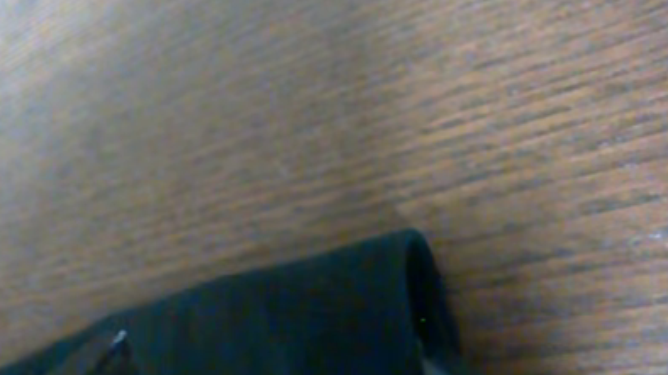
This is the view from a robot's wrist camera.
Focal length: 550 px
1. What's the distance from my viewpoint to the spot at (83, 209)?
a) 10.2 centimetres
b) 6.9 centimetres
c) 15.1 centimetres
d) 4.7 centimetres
c
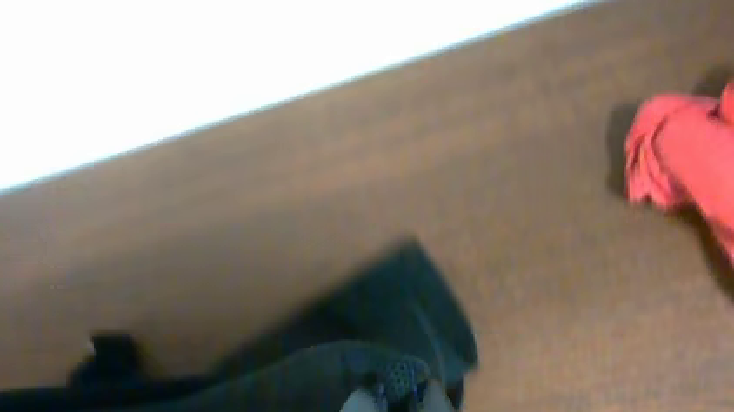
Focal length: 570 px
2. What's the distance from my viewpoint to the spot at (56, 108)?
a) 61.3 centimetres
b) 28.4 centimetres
a
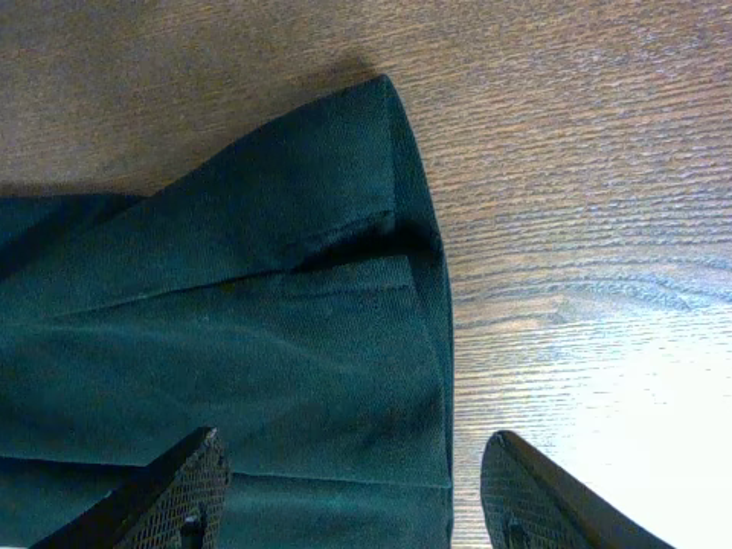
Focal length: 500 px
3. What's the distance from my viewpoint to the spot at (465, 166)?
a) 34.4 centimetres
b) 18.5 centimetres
b
